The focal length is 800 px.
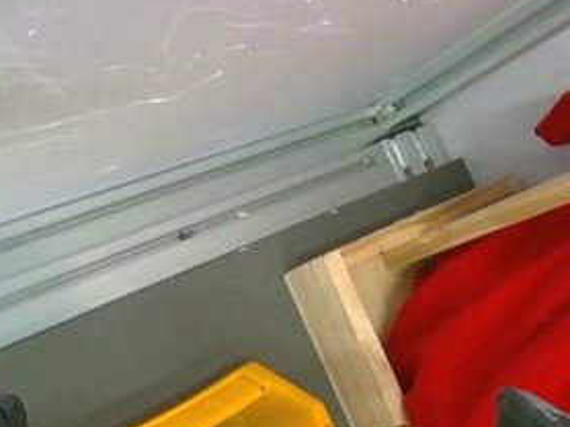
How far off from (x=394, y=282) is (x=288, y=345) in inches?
4.39

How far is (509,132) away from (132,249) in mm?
349

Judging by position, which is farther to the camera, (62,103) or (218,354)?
(218,354)

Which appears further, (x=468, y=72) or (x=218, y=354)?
(x=468, y=72)

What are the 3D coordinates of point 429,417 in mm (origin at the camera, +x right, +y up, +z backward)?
(97, -138, -532)

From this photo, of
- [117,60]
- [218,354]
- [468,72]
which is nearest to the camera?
[117,60]

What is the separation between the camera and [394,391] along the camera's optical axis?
565mm

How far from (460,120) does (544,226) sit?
0.209m

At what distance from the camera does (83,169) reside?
20.62 inches

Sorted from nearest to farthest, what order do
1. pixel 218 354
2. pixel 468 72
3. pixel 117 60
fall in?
1. pixel 117 60
2. pixel 218 354
3. pixel 468 72

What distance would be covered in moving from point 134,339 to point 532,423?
1.405ft

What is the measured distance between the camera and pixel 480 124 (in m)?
0.734

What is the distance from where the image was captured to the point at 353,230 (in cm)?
66.3

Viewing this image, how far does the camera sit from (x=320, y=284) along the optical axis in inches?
22.75

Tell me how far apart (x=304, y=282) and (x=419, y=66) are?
0.227m

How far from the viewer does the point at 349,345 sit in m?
0.572

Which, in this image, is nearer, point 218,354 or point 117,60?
point 117,60

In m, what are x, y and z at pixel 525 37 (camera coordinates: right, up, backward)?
(0.190, 0.137, -0.660)

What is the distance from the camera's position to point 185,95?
475 millimetres

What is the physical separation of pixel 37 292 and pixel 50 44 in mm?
242

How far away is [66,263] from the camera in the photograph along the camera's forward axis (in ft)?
1.783

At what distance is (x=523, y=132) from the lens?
703 millimetres

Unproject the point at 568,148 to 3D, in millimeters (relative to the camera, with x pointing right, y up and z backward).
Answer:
(230, 51, -668)
